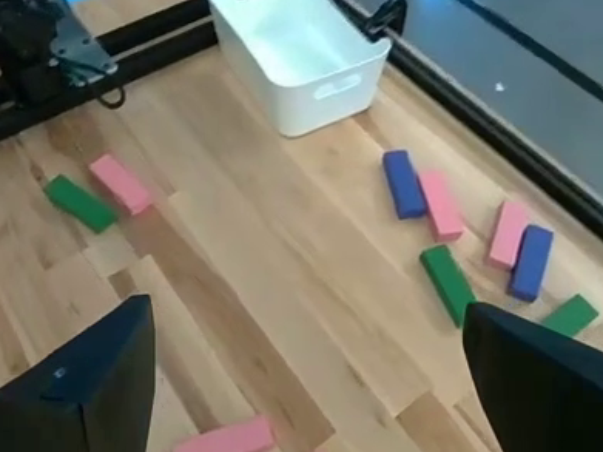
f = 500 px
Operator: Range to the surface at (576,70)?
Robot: It's roughly 192.0 cm from the lens.
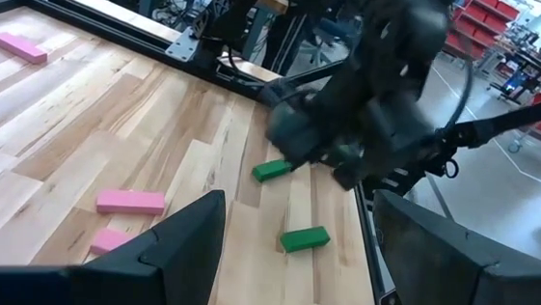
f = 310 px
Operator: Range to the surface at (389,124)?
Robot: It's roughly 33.9 cm from the lens.
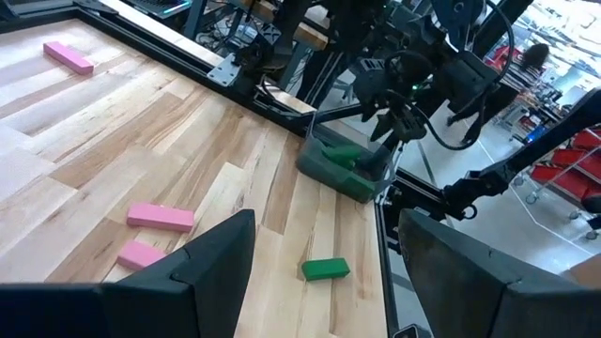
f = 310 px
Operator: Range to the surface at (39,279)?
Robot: It's roughly 28.3 cm from the lens.
